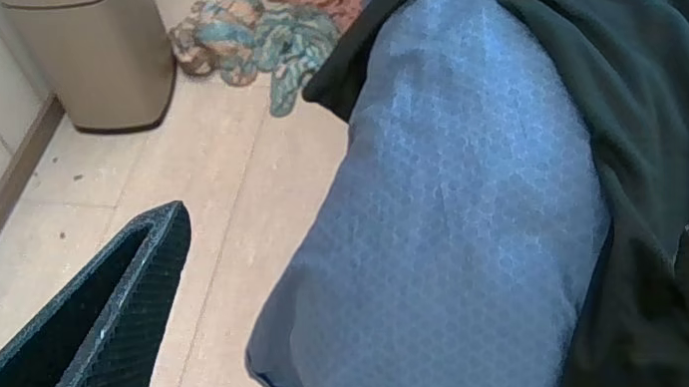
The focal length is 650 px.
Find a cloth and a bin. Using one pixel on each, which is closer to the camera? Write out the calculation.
Cloth: pixel (415, 325), depth ≈ 32.7 cm
Bin: pixel (91, 26), depth ≈ 98.4 cm
Compare the depths: 32.7 < 98.4
Closer to the camera: cloth
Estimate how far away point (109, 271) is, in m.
0.10
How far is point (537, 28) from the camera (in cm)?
37.5
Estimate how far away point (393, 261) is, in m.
0.34
